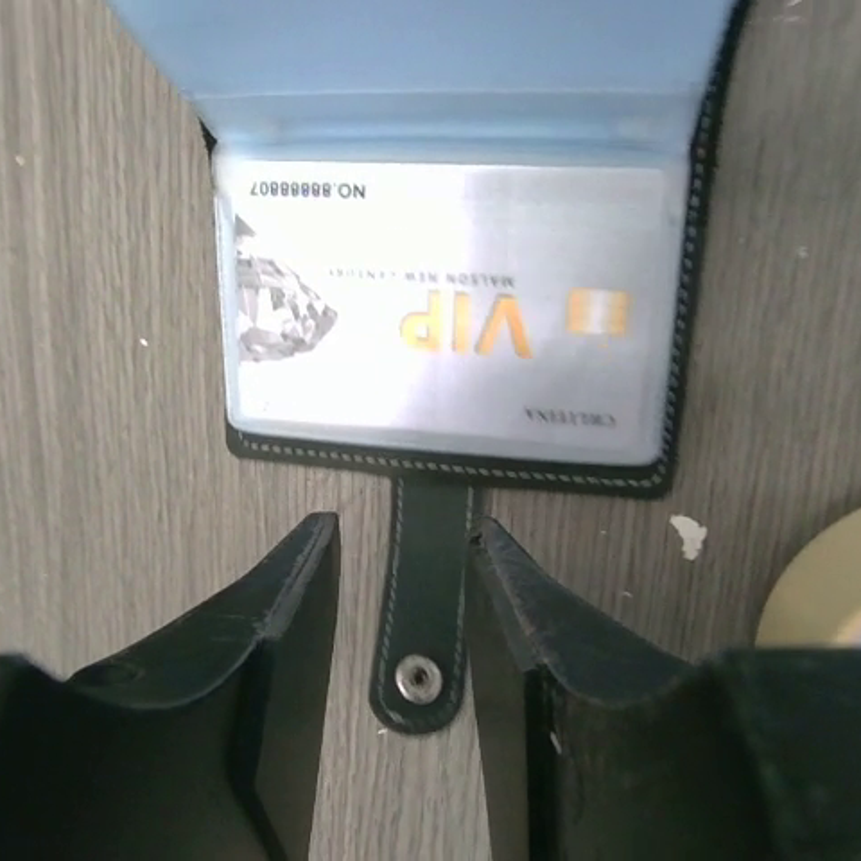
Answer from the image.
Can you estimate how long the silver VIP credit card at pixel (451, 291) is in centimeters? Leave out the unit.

8.8

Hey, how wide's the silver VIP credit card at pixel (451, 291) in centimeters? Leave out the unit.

5.5

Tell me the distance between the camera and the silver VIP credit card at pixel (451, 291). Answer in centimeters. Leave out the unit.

14.7

